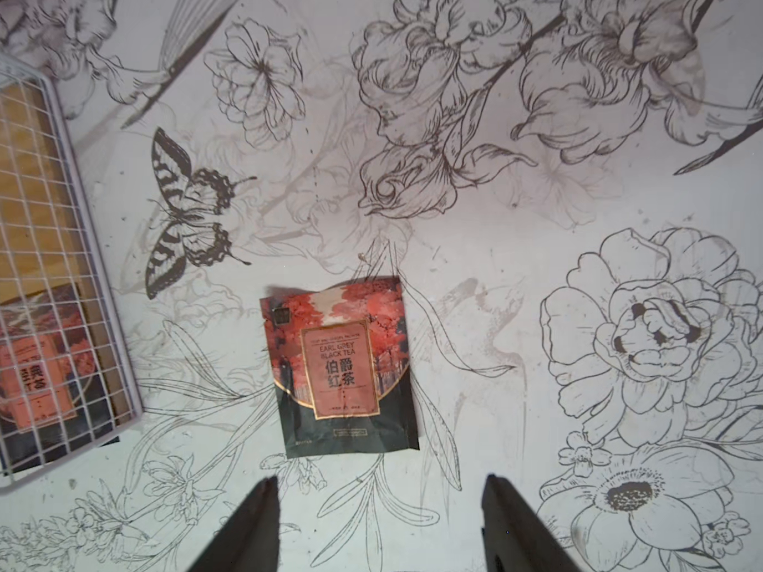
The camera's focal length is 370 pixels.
The straight-line distance between the tea bag located at [337, 368] and the desk located at [549, 205] is 0.139 m.
The real-world width of the tea bag located at [337, 368] is close to 0.077 m.
From where the picture was taken, the desk located at [549, 205] is about 0.195 m away.
